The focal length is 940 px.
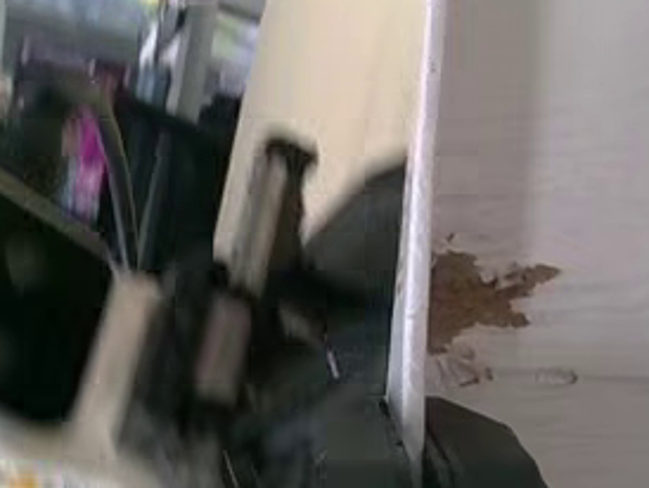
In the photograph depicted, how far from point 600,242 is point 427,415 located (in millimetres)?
47

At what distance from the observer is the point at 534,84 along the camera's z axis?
0.405 feet

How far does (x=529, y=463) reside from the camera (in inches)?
2.96

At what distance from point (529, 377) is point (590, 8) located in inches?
1.99

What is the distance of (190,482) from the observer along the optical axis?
0.178m

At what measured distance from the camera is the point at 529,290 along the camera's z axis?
0.117 m

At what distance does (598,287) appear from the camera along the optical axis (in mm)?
118

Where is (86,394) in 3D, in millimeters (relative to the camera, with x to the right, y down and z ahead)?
(-45, 29, 175)

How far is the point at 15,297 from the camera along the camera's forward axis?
0.552ft

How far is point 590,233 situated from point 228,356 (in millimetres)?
88

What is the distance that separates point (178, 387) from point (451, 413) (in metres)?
0.104

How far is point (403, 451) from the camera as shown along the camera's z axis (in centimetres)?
7.8

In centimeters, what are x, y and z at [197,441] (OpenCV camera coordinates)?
(-2.4, 3.8, 17.7)

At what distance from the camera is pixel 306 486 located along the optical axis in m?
0.071

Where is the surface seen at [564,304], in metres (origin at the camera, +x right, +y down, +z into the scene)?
(0.030, 0.008, 0.117)

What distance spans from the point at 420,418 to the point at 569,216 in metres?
0.049

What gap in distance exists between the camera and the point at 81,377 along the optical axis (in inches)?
6.90
